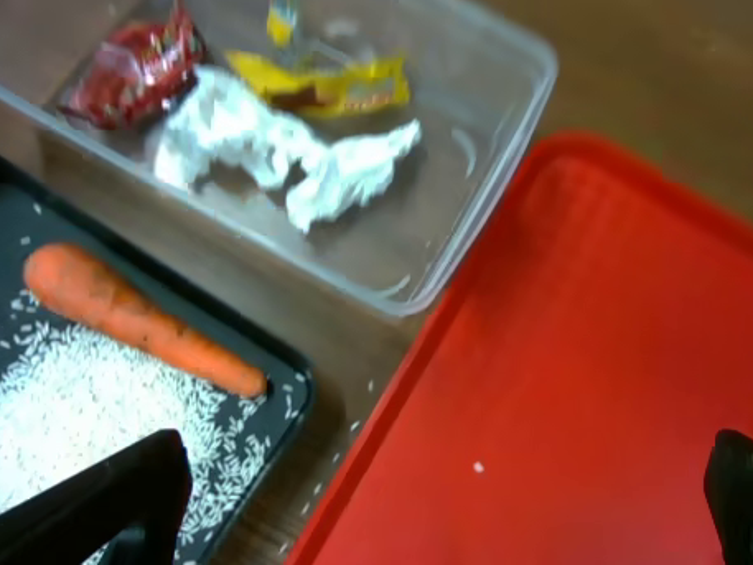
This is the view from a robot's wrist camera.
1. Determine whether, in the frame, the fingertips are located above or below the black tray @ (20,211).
below
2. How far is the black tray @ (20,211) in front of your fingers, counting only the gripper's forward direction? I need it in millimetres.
250 millimetres
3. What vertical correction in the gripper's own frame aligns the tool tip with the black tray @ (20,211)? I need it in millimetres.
down by 43 millimetres
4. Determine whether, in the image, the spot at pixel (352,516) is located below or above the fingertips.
below
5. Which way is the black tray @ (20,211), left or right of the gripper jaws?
left
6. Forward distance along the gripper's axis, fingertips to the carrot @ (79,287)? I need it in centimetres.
19.4 centimetres
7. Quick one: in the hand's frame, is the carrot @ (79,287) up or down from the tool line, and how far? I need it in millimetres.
down by 68 millimetres
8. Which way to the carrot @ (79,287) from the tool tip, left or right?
left
